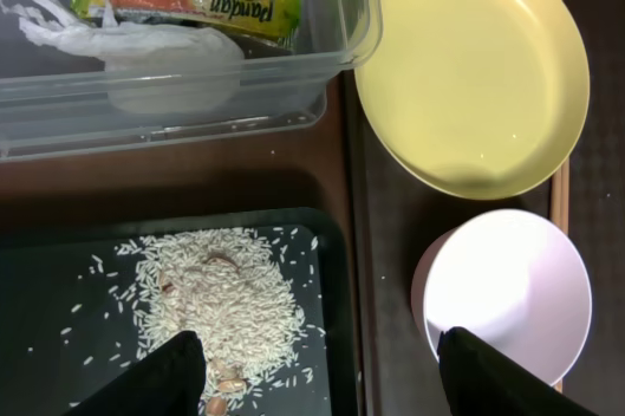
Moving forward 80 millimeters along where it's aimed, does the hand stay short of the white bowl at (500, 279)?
yes

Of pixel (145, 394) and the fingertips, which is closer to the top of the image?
the fingertips

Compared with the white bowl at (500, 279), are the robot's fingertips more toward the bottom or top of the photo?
bottom

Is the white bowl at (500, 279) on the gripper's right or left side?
right

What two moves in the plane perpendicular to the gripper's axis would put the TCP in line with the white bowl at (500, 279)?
right by 136 millimeters, down by 98 millimeters

